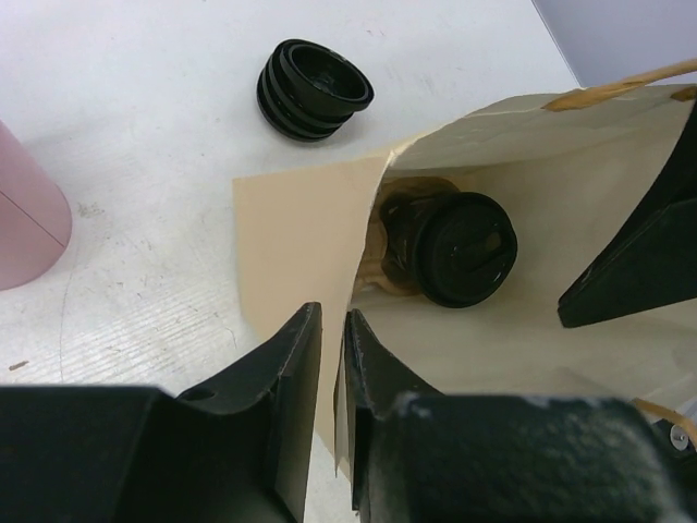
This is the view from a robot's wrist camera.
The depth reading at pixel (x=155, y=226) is 36.9 centimetres.
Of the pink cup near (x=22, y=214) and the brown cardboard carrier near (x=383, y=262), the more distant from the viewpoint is the brown cardboard carrier.
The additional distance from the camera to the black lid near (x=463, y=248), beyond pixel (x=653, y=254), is 12.7 centimetres.
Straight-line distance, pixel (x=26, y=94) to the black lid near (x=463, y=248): 37.9 centimetres.
